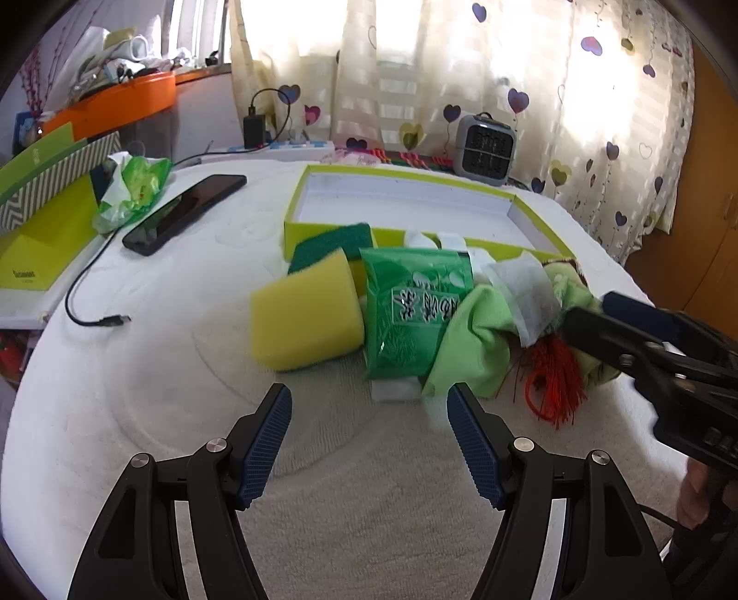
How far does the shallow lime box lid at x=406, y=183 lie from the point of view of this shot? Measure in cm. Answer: 31.7 cm
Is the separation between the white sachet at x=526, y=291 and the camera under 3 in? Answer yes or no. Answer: no
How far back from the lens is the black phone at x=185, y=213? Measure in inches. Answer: 9.6 in
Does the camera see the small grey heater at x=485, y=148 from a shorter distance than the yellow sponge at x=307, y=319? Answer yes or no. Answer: no
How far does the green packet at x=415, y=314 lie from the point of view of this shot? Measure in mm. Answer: 143 mm
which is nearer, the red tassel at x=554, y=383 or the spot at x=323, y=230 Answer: the red tassel at x=554, y=383
